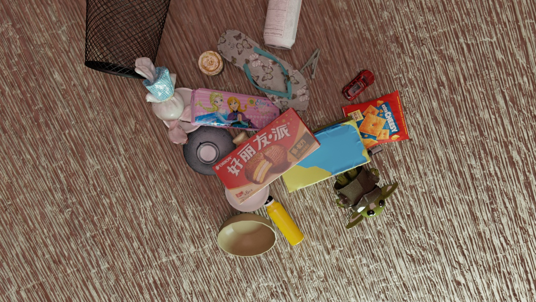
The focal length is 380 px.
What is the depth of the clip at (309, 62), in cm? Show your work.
Edge pixels: (319, 48), (300, 72)
Physical size ≈ 7.7 cm
Size in pixels = sqrt((319 - 300)^2 + (72 - 48)^2) = 31 px
Depth = focal length * physical size / size in pixels = 380 * 7.7 / 31 = 94.4 cm
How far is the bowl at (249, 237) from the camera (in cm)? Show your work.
Edge pixels: (217, 235), (275, 235)
Physical size ≈ 15.3 cm
Size in pixels = 275 - 217 = 58 px
Depth = focal length * physical size / size in pixels = 380 * 15.3 / 58 = 100.2 cm
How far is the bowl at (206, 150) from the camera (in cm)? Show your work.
Edge pixels: (182, 148), (236, 148)
Physical size ≈ 13.4 cm
Size in pixels = 236 - 182 = 54 px
Depth = focal length * physical size / size in pixels = 380 * 13.4 / 54 = 94.3 cm
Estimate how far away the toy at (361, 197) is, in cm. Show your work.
Edge pixels: (339, 206), (396, 182)
Physical size ≈ 16.3 cm
Size in pixels = sqrt((396 - 339)^2 + (206 - 182)^2) = 62 px
Depth = focal length * physical size / size in pixels = 380 * 16.3 / 62 = 99.9 cm
